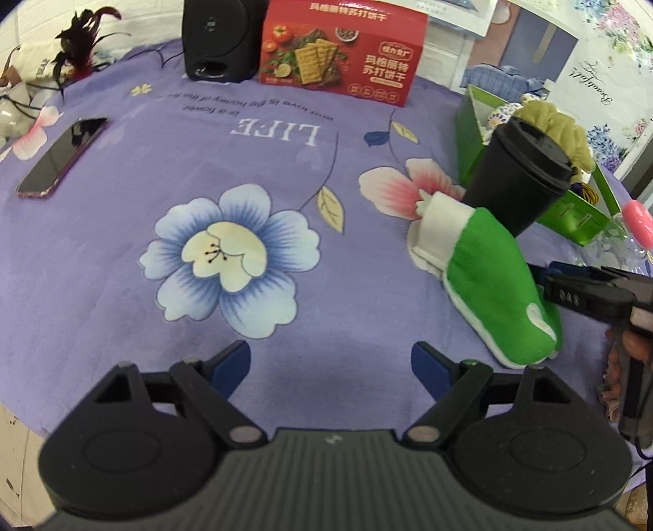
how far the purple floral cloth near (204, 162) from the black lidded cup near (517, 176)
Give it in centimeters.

~28.4cm

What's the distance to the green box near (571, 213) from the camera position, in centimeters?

~30.0cm

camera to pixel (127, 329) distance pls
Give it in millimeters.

~166mm

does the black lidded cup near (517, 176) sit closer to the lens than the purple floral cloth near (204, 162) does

Yes

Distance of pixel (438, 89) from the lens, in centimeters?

~47.4cm

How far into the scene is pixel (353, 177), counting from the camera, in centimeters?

~29.2cm

